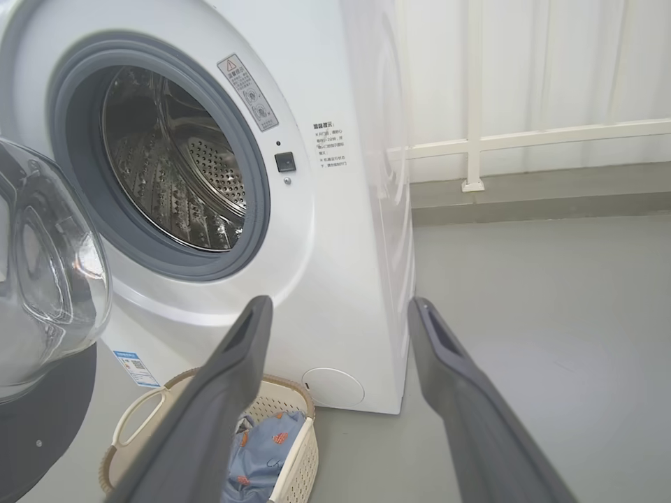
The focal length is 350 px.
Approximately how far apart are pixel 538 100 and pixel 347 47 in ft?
3.529

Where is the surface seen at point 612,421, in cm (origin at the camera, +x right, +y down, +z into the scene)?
(44.3, 27.1, 52.3)

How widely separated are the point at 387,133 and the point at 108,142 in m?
0.452

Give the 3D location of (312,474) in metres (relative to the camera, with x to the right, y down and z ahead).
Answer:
(-0.037, 0.342, 0.499)

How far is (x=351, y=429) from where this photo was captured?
1.957ft

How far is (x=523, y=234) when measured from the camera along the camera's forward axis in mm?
1078

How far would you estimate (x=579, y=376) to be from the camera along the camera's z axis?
60.9 centimetres

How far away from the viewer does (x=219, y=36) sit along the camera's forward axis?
0.368m

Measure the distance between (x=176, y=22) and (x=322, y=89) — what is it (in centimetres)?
17.6

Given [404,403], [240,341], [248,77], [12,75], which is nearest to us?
[240,341]

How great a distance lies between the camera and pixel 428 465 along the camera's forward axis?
0.516 metres

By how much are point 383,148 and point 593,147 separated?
114.3 cm

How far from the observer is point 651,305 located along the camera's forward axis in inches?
28.41

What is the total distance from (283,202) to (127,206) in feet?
1.095

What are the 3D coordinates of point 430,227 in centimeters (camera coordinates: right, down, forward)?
(33.5, -8.4, 124.7)

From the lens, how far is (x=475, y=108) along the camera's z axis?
115.5 cm

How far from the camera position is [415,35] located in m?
1.138

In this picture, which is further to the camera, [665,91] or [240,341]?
[665,91]

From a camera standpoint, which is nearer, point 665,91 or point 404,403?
point 404,403

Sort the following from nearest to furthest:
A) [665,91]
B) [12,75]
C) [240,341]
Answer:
[240,341]
[12,75]
[665,91]

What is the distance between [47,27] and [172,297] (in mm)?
399

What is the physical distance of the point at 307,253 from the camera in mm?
458

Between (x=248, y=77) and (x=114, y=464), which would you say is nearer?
(x=248, y=77)
